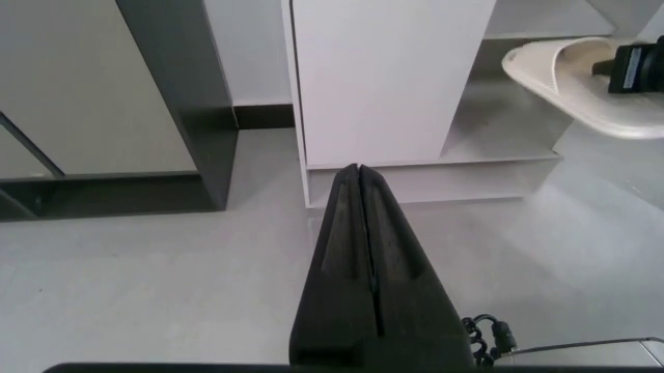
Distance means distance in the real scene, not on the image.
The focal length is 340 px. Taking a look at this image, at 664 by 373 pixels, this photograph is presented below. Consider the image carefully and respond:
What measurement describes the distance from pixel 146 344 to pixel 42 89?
452 millimetres

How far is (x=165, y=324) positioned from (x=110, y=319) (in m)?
0.107

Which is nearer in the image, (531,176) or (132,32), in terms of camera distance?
(132,32)

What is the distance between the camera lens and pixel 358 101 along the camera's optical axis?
54.0 centimetres

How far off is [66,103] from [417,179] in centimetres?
66.3

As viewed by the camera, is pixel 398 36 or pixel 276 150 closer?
pixel 398 36

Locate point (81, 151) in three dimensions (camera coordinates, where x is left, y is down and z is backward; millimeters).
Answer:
(442, -71, -593)

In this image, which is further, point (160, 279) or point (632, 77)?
point (160, 279)

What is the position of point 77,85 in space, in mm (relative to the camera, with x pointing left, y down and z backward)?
(370, -155, -488)

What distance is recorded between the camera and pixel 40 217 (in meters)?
0.734

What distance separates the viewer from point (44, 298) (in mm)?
655

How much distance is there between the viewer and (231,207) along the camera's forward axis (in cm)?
77.6

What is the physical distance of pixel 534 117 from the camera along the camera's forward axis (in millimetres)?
719

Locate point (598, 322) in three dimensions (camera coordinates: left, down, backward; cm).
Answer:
(-49.8, 24.5, -62.7)

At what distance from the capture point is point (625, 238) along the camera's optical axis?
729 mm

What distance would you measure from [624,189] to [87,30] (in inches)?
35.07

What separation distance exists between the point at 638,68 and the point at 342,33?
0.322 m

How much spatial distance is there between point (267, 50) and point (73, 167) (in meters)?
0.457

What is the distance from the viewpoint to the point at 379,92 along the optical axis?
53.1 centimetres

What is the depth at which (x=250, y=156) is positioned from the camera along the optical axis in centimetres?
86.9

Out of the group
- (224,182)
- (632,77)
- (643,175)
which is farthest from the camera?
(224,182)

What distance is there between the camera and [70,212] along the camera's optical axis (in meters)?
0.743

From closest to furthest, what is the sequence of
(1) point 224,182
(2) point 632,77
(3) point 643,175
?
(2) point 632,77 → (3) point 643,175 → (1) point 224,182
